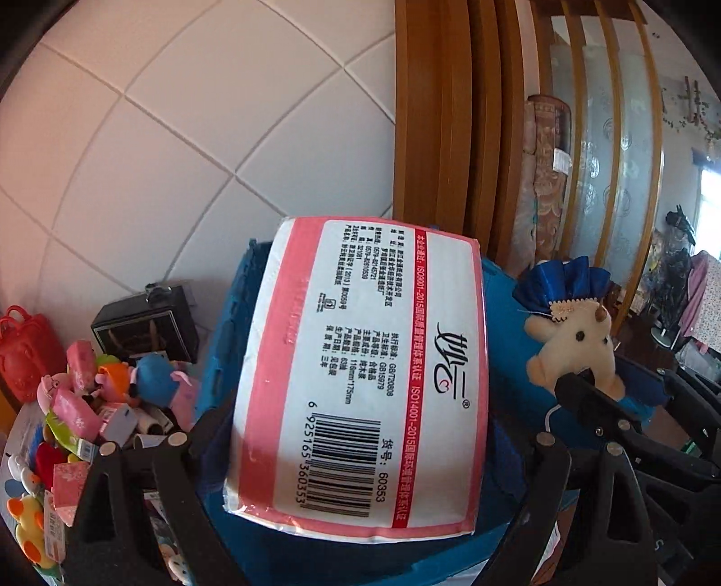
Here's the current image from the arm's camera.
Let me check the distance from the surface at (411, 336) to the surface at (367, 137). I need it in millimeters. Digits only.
768
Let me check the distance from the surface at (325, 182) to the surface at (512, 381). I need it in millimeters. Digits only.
651
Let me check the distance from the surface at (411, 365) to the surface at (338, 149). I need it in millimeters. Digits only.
736
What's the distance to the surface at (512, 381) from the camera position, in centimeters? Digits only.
35.9
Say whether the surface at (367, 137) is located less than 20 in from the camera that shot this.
No.
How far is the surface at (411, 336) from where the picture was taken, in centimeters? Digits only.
9.0
